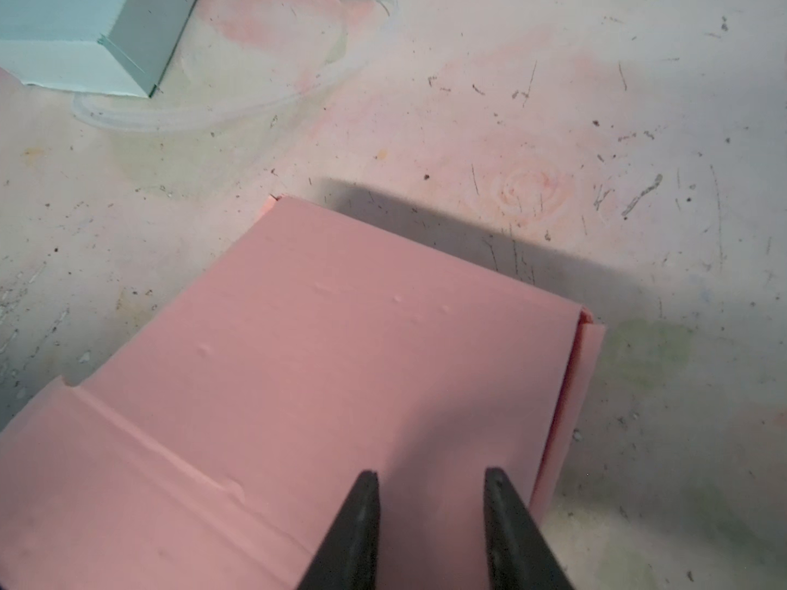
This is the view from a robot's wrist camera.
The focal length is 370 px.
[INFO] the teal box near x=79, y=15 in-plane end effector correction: 0.239 metres left, then 0.126 metres up
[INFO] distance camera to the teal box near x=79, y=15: 0.257 metres
